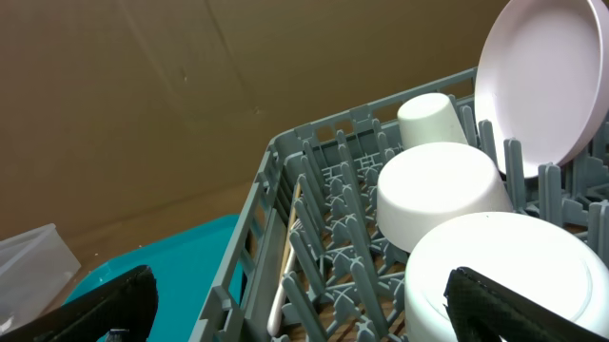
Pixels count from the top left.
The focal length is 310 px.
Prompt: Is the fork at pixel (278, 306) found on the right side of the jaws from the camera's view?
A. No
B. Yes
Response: A

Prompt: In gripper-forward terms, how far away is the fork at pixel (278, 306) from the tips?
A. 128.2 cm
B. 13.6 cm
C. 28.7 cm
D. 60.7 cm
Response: B

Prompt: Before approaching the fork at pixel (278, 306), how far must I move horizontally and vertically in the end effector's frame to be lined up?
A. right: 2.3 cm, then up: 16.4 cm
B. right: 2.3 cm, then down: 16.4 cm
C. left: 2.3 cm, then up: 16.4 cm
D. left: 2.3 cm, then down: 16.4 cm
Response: D

